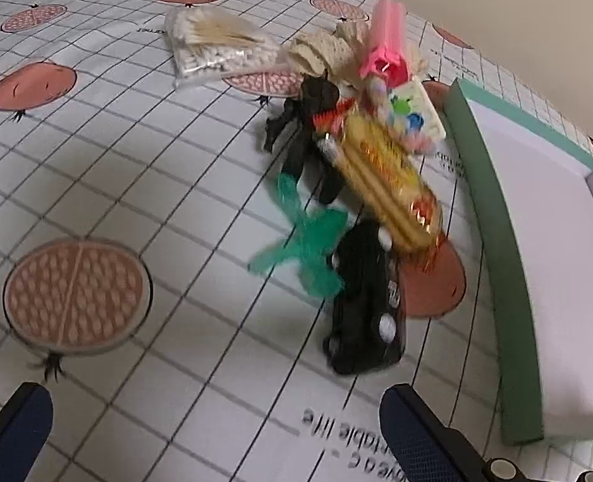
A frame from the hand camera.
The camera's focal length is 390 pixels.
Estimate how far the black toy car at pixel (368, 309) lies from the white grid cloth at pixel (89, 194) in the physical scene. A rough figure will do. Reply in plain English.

From the white grid cloth at pixel (89, 194) to the black toy car at pixel (368, 309) it is 15 cm.

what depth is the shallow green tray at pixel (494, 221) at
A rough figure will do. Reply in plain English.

The image puts the shallow green tray at pixel (494, 221) at a depth of 23 cm.

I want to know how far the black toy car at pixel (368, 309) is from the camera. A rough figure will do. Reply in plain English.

The distance between the lens and the black toy car at pixel (368, 309) is 16 cm.

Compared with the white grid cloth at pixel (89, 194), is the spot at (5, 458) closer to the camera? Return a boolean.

true

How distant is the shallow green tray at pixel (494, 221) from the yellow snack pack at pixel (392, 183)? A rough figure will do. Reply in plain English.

The distance from the yellow snack pack at pixel (392, 183) to the shallow green tray at pixel (494, 221) is 9 cm.

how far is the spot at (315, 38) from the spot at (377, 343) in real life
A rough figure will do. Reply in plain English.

The distance of the spot at (377, 343) from the spot at (315, 38) is about 23 cm.

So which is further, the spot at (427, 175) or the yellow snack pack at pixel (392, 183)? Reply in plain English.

When the spot at (427, 175) and the yellow snack pack at pixel (392, 183) are compared by camera distance, the farther is the spot at (427, 175).

